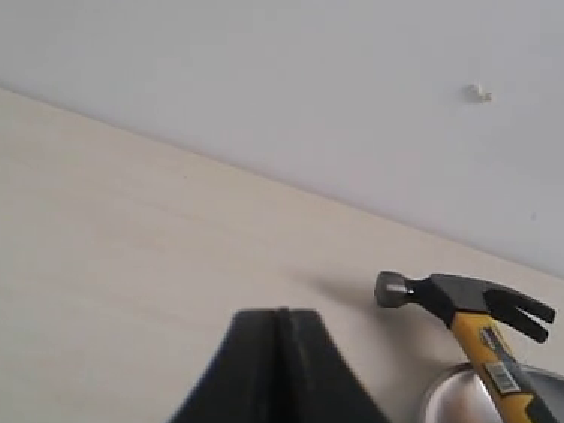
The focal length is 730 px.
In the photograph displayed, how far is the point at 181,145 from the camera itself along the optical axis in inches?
24.22

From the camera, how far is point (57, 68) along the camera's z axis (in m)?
0.588

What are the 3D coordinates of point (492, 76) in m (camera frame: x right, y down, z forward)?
(0.163, -0.104, 0.566)

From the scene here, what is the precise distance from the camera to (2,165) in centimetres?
49.6

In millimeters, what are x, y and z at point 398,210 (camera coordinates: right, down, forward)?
(100, -1, 631)

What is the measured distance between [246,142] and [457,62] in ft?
0.592

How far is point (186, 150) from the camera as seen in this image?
0.616 m

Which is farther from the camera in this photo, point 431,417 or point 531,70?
point 531,70

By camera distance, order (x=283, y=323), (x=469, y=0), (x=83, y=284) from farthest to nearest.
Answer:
(x=469, y=0) > (x=83, y=284) > (x=283, y=323)

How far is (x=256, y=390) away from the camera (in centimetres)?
9.1

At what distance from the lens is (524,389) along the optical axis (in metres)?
0.403

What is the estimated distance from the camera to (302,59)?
569 millimetres

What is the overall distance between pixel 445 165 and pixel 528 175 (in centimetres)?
6.8

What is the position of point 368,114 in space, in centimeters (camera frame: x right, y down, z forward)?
(7.0, -7.8, 58.9)

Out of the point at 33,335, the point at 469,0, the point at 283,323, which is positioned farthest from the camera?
the point at 469,0

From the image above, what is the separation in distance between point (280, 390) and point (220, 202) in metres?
0.463

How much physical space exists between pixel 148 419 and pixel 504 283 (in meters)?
0.358

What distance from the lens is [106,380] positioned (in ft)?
1.180

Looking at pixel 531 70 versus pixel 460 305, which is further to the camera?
pixel 531 70

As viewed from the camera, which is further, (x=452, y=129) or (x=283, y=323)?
(x=452, y=129)

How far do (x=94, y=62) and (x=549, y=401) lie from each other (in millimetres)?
409

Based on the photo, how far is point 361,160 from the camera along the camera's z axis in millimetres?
610

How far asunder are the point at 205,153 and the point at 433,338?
244 millimetres
